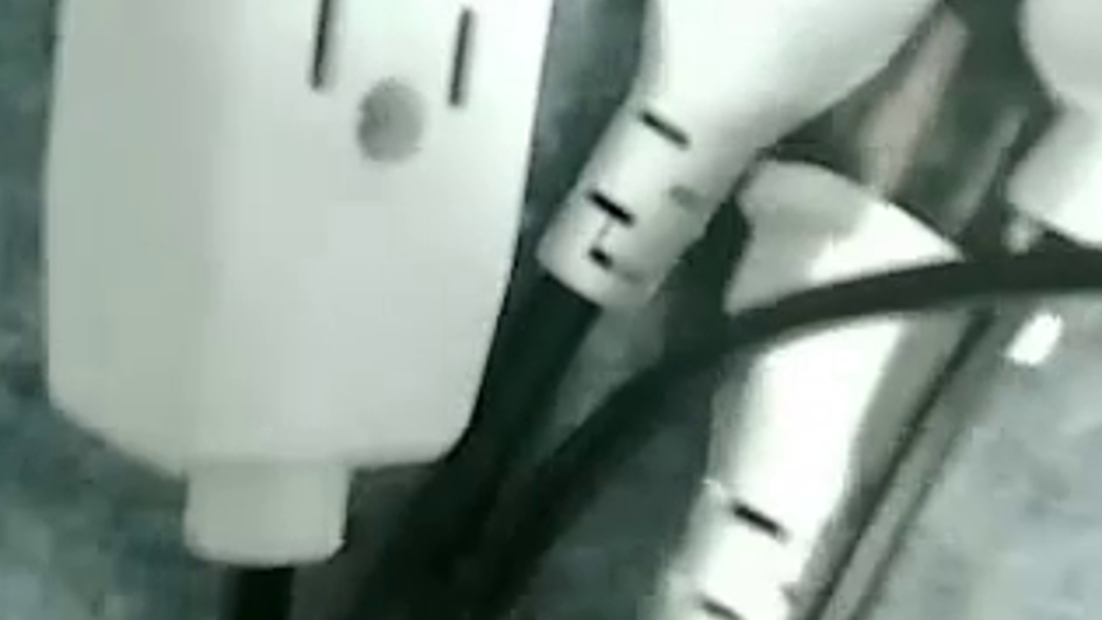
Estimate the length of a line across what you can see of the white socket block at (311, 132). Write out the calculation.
Real size ≈ 3.3 cm
Opposite edges: (55, 96), (526, 163)
Size in pixels = √((526 − 55)² + (163 − 96)²) = 476 px
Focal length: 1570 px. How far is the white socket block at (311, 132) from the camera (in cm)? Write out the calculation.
Depth = focal length × real size / size in pixels = 1570 × 3.3 / 476 = 10.9 cm
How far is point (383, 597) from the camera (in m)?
0.127
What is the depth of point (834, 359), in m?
0.115
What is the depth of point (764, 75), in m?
0.115
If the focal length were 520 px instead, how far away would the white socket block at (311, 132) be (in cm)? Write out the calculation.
Depth = focal length × real size / size in pixels = 520 × 3.3 / 476 = 3.6 cm
